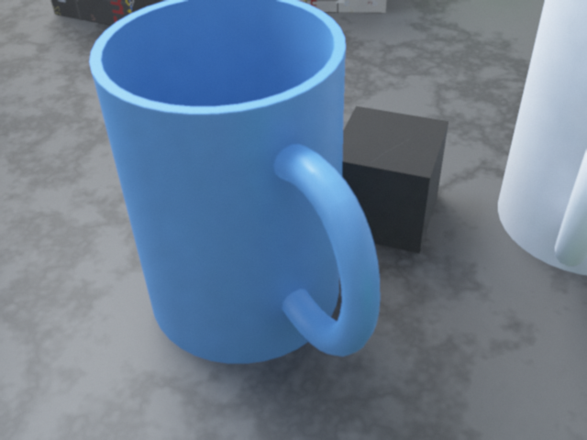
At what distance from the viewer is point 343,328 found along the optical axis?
177 mm

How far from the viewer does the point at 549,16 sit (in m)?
0.216

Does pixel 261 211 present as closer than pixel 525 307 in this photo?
Yes

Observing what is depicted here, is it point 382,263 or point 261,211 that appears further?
point 382,263

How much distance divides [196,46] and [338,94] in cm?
6.1

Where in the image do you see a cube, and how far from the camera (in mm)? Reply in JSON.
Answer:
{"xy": [394, 172], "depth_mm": 241}

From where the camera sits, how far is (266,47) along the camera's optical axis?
0.717 ft

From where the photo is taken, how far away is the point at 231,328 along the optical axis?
0.213m

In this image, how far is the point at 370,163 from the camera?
244mm

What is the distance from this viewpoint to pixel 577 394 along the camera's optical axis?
213 mm

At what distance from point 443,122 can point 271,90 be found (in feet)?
0.246

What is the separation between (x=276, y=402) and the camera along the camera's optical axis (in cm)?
21.4

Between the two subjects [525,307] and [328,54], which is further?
[525,307]

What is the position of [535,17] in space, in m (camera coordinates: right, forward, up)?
(0.149, 0.412, 0.125)

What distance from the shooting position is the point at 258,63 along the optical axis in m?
0.224

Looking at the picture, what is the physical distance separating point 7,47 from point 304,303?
0.293 meters

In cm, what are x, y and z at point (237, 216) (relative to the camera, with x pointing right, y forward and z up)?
(-1.5, 18.2, 0.1)

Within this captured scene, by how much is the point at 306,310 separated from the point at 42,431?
0.298 ft
